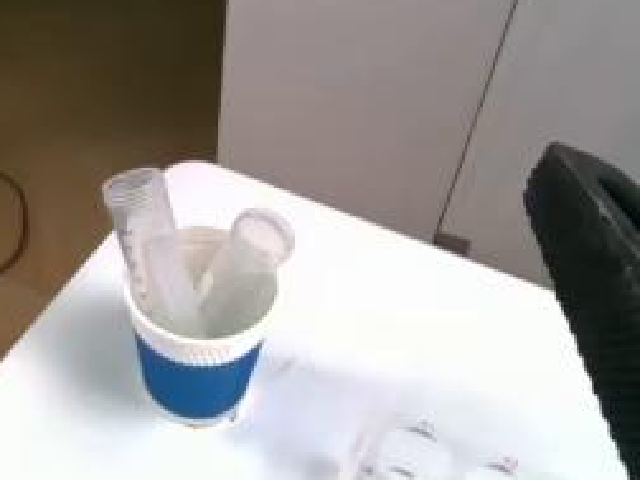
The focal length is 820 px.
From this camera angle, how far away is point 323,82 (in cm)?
127.3

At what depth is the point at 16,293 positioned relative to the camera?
57.04 inches

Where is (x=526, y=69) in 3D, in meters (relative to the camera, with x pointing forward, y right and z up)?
(1.235, 0.283, 0.242)

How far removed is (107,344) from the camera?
47.7cm

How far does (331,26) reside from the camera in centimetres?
120.2

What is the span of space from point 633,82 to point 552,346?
78.8cm

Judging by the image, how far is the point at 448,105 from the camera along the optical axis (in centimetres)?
129.8

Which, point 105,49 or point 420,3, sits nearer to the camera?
point 420,3

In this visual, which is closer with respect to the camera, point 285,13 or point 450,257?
point 450,257

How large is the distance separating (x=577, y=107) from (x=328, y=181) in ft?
1.282

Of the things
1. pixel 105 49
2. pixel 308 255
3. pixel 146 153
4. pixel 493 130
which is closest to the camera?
pixel 308 255

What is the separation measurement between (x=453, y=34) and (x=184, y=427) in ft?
2.943

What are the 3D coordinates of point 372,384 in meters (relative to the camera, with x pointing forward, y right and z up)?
(0.486, 0.027, -0.081)

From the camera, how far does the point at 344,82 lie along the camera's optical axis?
127.3cm

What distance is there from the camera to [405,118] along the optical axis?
1.321 meters

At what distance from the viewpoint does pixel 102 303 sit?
1.624 feet

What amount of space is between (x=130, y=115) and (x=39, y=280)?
0.506m

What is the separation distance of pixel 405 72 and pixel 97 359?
0.888 meters

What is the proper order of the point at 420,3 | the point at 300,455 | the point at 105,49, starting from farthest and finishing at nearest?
1. the point at 105,49
2. the point at 420,3
3. the point at 300,455

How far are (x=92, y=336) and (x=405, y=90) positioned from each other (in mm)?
891

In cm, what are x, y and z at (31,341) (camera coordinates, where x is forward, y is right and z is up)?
(46.9, -17.0, -6.1)

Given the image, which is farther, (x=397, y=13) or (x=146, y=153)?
(x=146, y=153)

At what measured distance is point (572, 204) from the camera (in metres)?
0.117
